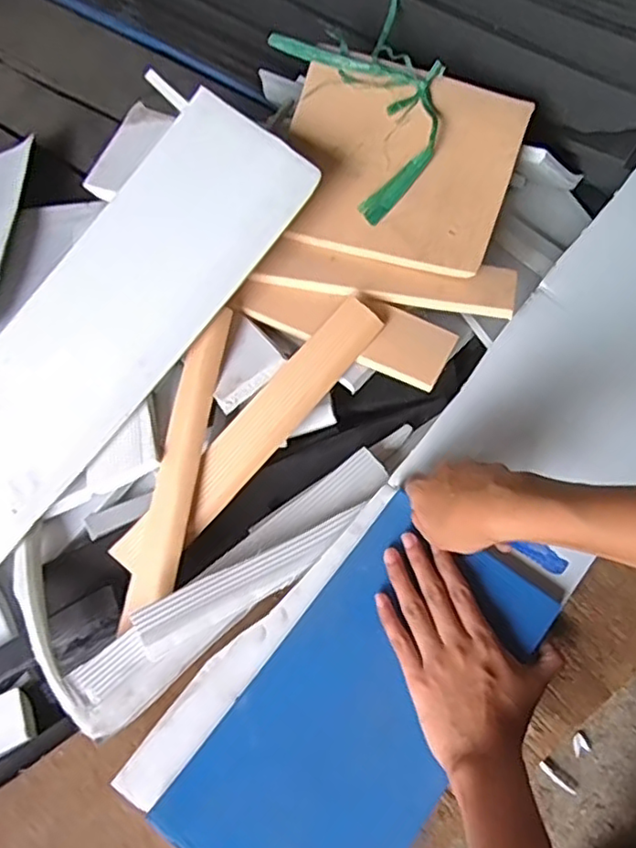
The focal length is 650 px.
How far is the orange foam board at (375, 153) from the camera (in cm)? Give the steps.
Edges: (289, 126), (511, 178)
True size ≈ 19.3 cm
Apparent size = √((511 - 289)² + (178 - 126)²) = 228 px
Depth = focal length · true size / apparent size = 650 · 19.3 / 228 = 55.0 cm
